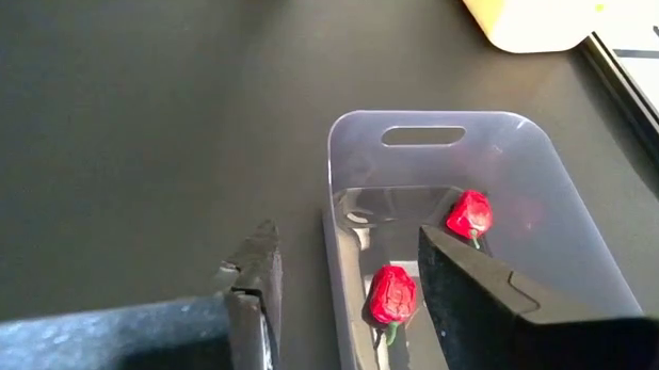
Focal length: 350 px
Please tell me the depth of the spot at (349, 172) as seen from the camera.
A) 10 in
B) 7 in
A)
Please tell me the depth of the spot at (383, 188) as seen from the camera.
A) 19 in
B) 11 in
B)
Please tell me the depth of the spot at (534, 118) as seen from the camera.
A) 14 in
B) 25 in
A)
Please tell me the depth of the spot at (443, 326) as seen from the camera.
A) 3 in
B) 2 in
A)
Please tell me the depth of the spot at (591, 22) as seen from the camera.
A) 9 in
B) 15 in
B)
